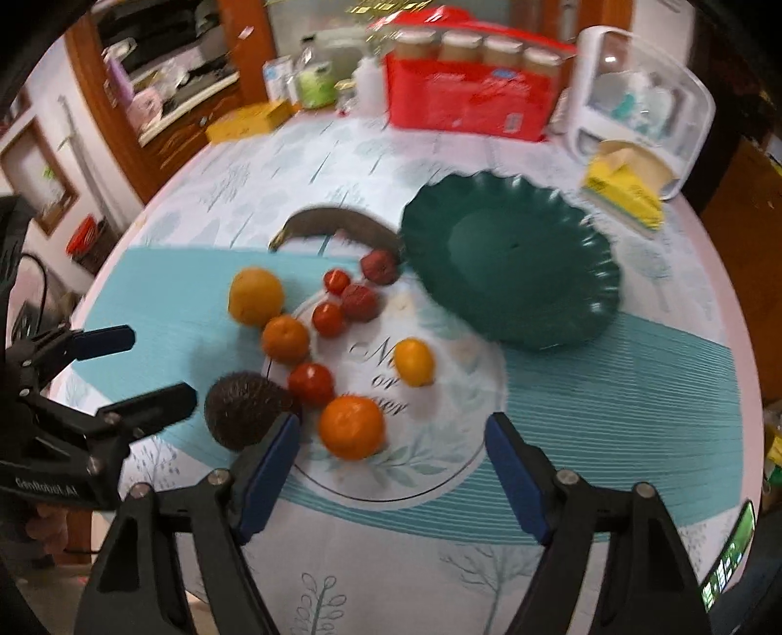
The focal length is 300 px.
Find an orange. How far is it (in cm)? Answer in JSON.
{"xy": [351, 427], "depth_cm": 18.4}
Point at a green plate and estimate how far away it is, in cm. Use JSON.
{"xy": [510, 259], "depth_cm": 27.8}
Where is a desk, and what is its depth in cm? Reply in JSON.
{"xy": [611, 391], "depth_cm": 21.6}
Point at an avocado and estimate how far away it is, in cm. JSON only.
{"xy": [242, 410], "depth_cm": 17.5}
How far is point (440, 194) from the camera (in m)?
0.311
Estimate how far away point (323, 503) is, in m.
0.192
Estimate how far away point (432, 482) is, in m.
0.197
